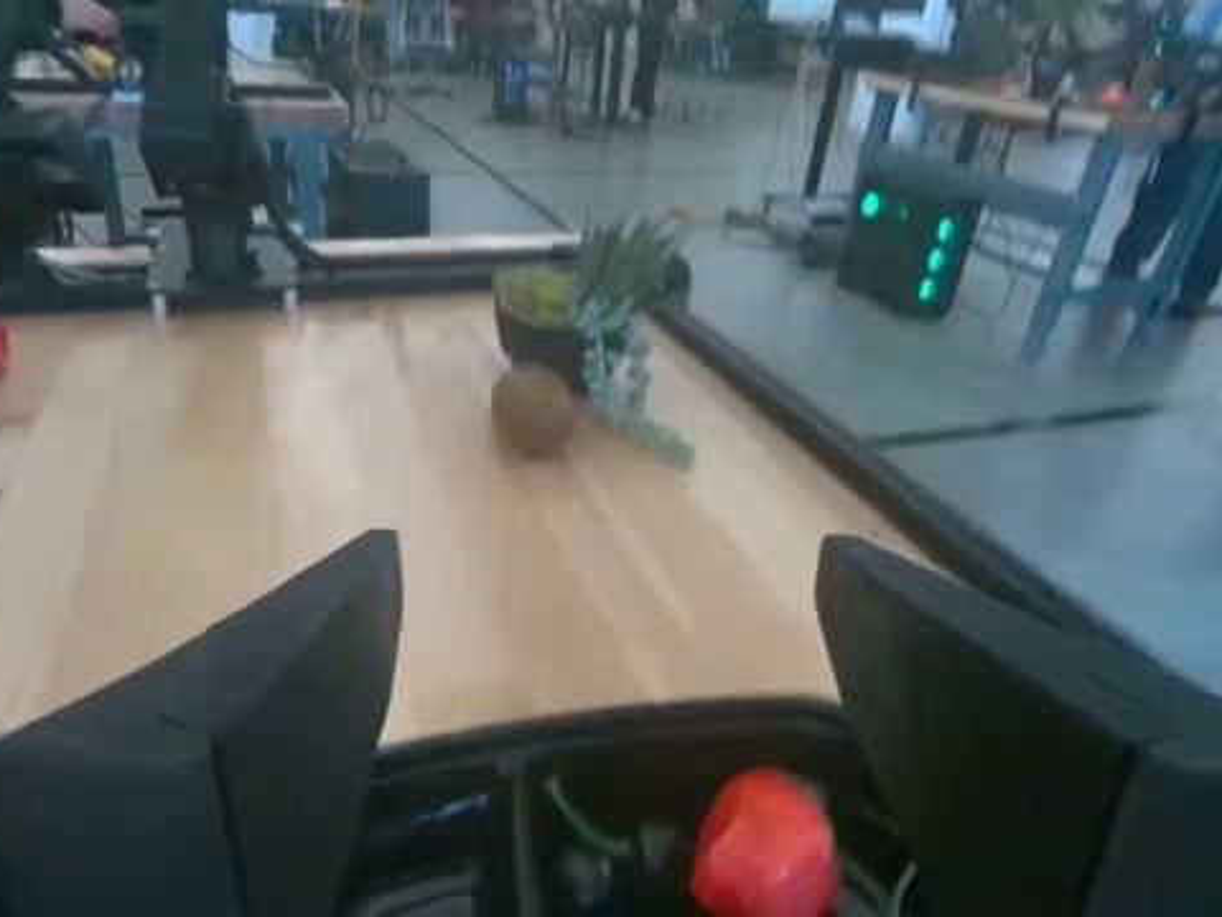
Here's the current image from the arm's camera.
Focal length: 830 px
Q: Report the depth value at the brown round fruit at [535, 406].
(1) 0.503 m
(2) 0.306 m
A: 1
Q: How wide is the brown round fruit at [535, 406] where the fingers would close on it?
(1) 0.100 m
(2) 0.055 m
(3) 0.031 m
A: 2
